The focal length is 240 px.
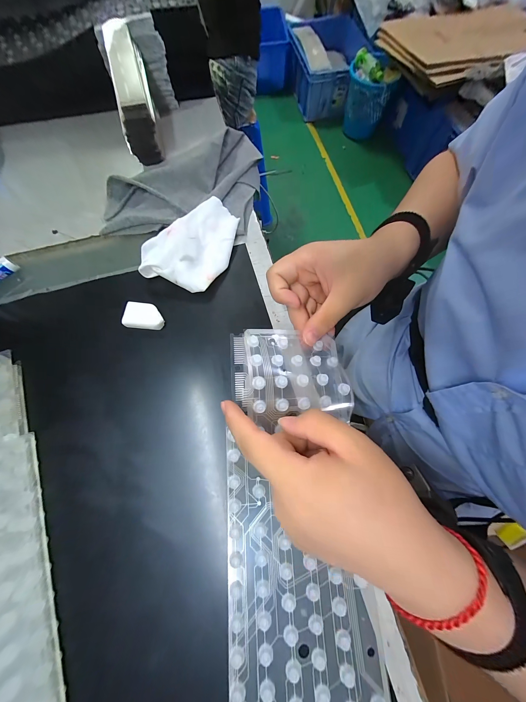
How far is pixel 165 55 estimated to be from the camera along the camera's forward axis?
0.997 ft

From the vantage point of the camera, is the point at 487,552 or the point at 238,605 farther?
the point at 238,605

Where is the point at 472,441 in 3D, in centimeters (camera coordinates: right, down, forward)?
(20.8, 9.0, 23.9)

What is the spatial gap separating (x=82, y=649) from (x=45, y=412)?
0.611ft

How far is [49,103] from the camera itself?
0.340 m

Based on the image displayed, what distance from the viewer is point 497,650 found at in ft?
0.438

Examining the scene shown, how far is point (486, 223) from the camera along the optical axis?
0.190 m

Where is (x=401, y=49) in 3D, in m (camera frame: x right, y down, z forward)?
(0.745, -1.620, 1.288)

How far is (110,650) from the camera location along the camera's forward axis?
0.185 m

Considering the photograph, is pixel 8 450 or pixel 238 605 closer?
pixel 238 605

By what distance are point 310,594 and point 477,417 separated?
0.205 metres

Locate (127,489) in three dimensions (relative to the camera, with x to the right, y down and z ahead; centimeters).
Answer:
(-11.8, 12.0, 20.9)

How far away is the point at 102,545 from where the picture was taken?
19.8cm

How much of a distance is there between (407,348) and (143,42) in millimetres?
500

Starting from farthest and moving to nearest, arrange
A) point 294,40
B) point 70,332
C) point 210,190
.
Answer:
1. point 294,40
2. point 210,190
3. point 70,332

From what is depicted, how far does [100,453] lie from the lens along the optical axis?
0.720 feet

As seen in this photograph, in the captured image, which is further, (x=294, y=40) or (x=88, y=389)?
(x=294, y=40)

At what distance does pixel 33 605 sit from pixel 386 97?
8.226 feet

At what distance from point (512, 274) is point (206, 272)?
0.841 feet

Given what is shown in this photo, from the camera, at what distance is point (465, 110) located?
1.674m

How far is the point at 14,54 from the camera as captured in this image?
0.983ft

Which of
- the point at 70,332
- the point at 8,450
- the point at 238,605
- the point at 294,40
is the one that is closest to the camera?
the point at 238,605

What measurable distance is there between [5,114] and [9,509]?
51.0 cm
